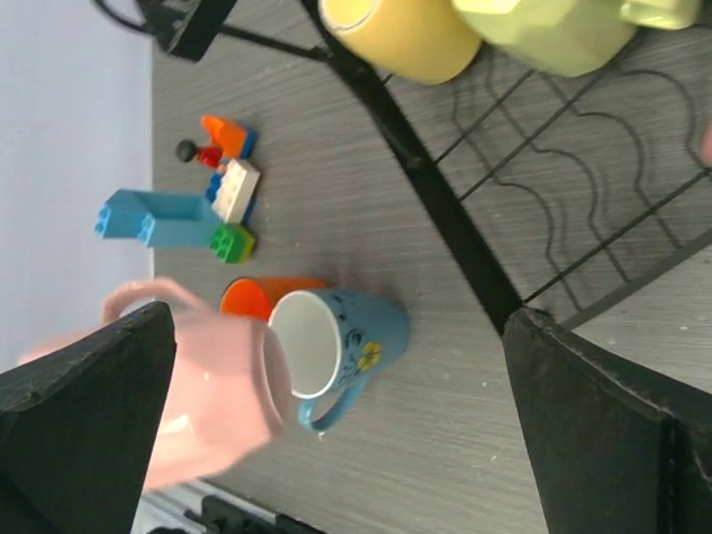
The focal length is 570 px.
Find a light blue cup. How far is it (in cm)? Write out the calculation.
Position in the image: (342, 330)
Endpoints: (281, 299), (366, 381)
Size in the image = sqrt((366 - 281)^2 + (381 - 299)^2) = 118 px
Actual size: about 9.2 cm
Distance = focal length * actual size / size in the image = 570 * 9.2 / 118 = 44.4 cm
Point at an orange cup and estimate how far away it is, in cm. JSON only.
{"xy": [253, 292], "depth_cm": 51.1}
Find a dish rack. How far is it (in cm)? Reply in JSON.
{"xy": [573, 196], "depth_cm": 38.1}
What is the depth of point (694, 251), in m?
0.326
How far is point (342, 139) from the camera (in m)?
0.543
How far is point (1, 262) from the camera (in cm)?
72.0
